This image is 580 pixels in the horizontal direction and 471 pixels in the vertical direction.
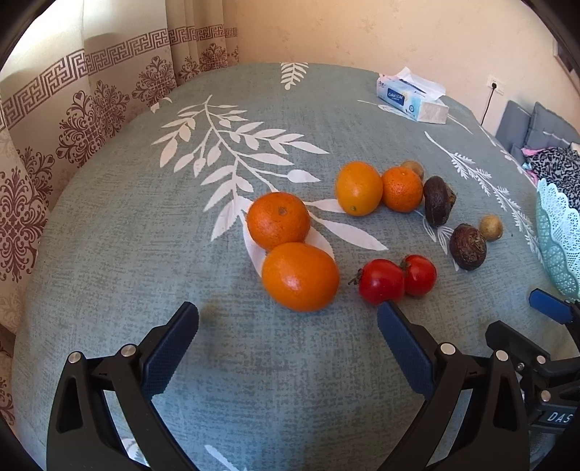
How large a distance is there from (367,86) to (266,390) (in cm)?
52.1

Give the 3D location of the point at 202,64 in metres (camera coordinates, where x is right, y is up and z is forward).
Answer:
(-0.291, 0.595, 0.544)

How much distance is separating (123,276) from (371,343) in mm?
166

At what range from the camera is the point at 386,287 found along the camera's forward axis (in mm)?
112

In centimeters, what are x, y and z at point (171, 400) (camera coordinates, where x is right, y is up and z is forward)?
(-6.2, -8.6, 8.4)

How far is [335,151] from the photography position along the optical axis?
221 mm

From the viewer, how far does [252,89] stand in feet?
1.12

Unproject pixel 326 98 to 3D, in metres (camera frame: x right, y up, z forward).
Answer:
(0.064, 0.233, 0.313)

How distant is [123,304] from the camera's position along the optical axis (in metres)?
0.11

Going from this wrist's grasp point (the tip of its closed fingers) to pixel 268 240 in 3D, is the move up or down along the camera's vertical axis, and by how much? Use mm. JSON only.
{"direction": "up", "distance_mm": 34}

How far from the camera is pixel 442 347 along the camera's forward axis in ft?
0.20

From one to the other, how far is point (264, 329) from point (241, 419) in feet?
0.17

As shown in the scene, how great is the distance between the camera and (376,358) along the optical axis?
0.337ft

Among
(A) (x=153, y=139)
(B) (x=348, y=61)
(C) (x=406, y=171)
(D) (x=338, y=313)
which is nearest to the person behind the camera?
(D) (x=338, y=313)

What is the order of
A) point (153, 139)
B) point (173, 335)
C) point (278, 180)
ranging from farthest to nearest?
point (153, 139) > point (278, 180) > point (173, 335)

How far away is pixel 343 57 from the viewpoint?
780 mm

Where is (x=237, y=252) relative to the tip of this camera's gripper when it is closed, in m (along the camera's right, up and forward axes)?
(-0.032, 0.026, 0.013)

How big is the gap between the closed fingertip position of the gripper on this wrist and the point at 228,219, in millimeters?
73

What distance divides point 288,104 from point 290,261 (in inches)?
11.01

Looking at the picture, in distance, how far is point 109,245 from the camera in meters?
0.14

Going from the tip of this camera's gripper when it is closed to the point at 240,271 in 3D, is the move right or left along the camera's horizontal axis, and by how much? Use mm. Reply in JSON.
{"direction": "left", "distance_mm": 29}

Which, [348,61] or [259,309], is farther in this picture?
[348,61]

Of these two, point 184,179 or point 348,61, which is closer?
point 184,179

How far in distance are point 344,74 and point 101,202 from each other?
1.668ft

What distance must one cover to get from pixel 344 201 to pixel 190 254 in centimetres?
11.4

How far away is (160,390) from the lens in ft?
0.20

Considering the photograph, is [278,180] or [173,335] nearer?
[173,335]
